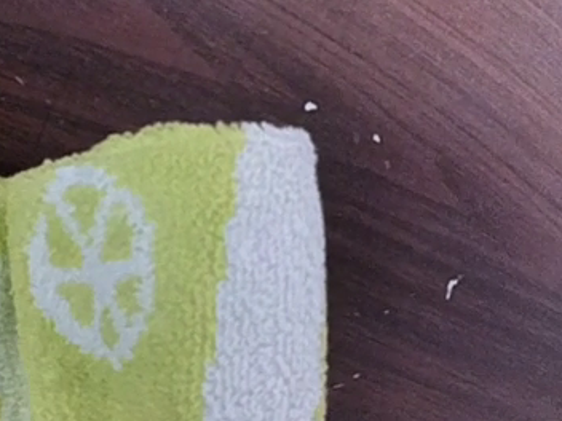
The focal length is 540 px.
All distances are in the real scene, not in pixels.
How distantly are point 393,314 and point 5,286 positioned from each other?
0.101 m

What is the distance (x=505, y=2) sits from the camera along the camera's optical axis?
7.37 inches

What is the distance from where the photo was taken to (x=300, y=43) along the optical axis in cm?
15.1

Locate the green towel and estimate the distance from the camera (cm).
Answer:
(98,364), 8.3 cm

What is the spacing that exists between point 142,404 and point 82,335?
0.054 feet

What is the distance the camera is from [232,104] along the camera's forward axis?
0.141 metres

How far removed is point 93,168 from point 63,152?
41mm

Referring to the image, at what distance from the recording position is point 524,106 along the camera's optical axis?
0.590ft

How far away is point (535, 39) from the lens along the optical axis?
0.622ft

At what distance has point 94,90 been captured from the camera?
0.129 metres

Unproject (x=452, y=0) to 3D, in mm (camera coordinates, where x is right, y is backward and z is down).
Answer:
(61, -177, -74)

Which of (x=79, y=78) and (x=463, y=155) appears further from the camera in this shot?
(x=463, y=155)

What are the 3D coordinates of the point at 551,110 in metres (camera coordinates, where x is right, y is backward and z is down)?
(0.102, -0.185, -0.039)

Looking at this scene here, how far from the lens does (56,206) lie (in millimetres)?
89

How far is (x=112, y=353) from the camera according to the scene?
82 millimetres

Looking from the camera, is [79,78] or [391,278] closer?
[79,78]

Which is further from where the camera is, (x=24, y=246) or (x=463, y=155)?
(x=463, y=155)

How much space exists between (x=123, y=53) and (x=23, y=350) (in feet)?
0.261
